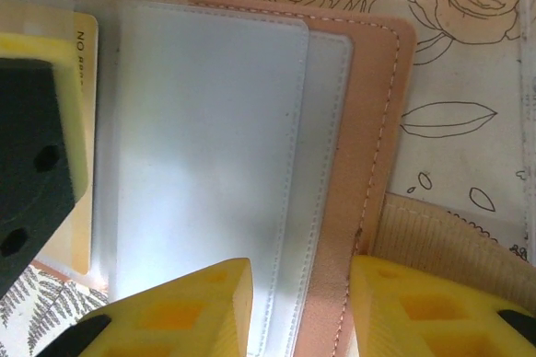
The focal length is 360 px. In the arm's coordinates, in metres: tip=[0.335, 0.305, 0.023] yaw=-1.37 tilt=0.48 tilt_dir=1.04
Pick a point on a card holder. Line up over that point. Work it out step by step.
Card holder: at (378, 129)
Where the gripper would land: (308, 265)
Error right in the image ≈ 0.018 m
Error up in the image ≈ 0.038 m
Image right, in the arm's axes = (cos(yaw), sin(yaw)) = (cos(-1.37), sin(-1.37)) = (0.199, -0.980)
Image up, in the arm's axes = (-sin(yaw), cos(yaw)) = (0.980, 0.199)
Move = error right × image right + error up × image up = 0.018 × (0.199, -0.980) + 0.038 × (0.980, 0.199) = (0.041, -0.010) m
Goal = tip + move = (0.335, 0.305) + (0.041, -0.010) = (0.376, 0.295) m
Distance to move = √(0.041² + (-0.010)²) = 0.042 m
Lined up already (within 0.02 m)? 0.042 ≥ 0.02, so no
